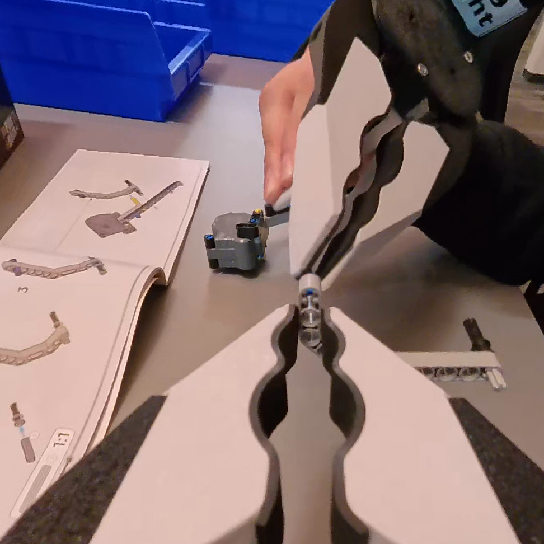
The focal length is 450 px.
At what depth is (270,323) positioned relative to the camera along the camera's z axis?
12.2 centimetres

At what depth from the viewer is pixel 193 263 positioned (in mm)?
353

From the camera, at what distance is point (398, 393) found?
9.3cm

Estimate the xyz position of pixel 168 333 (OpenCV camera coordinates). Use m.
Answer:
(-0.065, 0.043, 0.290)

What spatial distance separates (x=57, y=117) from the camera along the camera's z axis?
1.809 feet

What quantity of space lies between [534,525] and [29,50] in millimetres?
605

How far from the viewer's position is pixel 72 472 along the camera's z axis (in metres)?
0.076

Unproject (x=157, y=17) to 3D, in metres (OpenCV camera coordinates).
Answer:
(-0.145, -0.320, 0.687)

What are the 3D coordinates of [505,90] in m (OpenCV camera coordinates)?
(0.611, -0.449, 1.239)

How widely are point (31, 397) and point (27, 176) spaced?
26.3 cm

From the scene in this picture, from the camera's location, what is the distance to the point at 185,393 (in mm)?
96

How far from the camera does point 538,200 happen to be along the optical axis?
1.090ft

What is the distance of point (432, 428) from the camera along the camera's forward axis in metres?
0.082

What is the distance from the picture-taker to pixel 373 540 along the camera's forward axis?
60 millimetres
